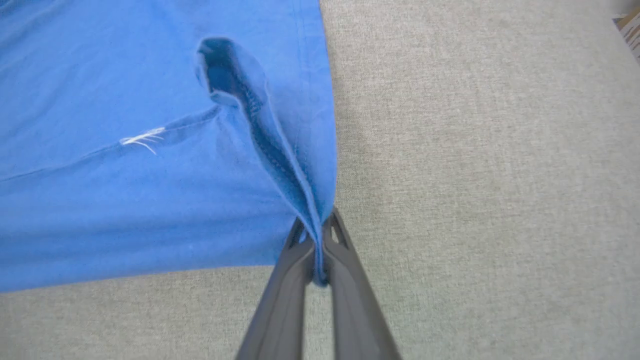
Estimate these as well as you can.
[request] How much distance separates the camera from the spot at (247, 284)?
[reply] 14 centimeters.
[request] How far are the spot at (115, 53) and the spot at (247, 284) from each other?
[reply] That's roughly 18 centimeters.
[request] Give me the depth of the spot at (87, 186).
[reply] The spot at (87, 186) sits about 15 centimeters away.
